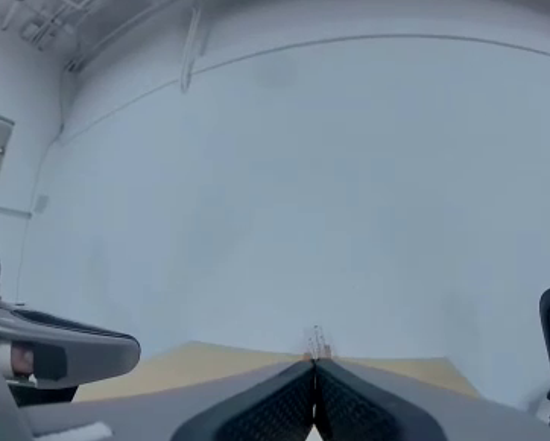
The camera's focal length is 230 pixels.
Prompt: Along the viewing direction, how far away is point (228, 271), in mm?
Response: Somewhere near 907 millimeters.

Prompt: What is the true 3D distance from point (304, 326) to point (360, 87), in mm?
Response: Around 972 millimeters, point to point.

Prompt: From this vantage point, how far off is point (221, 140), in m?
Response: About 1.065 meters from the camera.

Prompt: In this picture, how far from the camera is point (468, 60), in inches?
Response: 27.7 inches.

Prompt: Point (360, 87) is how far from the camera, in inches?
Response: 33.8 inches or so.

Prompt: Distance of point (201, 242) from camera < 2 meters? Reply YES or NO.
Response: YES.

